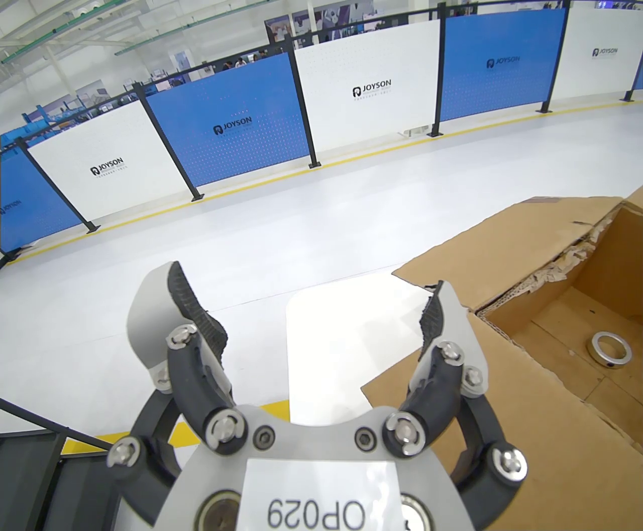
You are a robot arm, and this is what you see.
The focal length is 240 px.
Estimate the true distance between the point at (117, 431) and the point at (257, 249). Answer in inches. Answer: 49.1
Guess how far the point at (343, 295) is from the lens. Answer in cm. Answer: 53.8
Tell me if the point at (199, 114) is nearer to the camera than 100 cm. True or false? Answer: false
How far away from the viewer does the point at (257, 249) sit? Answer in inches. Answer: 69.8
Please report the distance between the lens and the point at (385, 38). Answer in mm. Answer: 2076
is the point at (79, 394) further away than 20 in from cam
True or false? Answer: true
